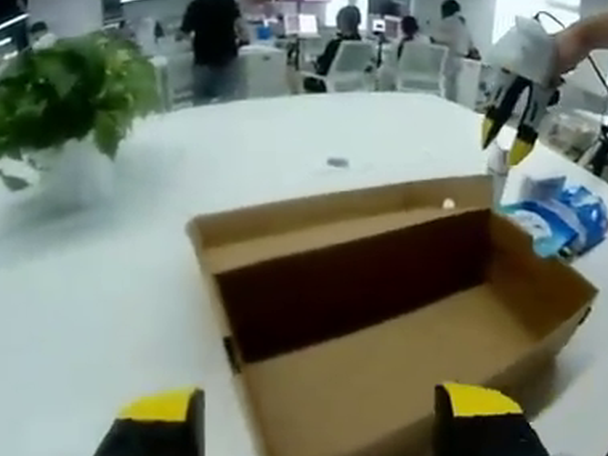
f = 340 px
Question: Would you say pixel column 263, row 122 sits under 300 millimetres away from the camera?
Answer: No.

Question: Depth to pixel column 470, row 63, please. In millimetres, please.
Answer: 3557 millimetres or so.

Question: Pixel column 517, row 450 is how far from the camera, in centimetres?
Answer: Around 5.9 centimetres.

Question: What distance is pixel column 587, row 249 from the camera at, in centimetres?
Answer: Somewhere near 39.9 centimetres.

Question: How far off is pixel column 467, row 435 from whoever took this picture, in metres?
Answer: It's about 0.070 metres away.

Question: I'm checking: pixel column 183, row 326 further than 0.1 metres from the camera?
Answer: Yes.

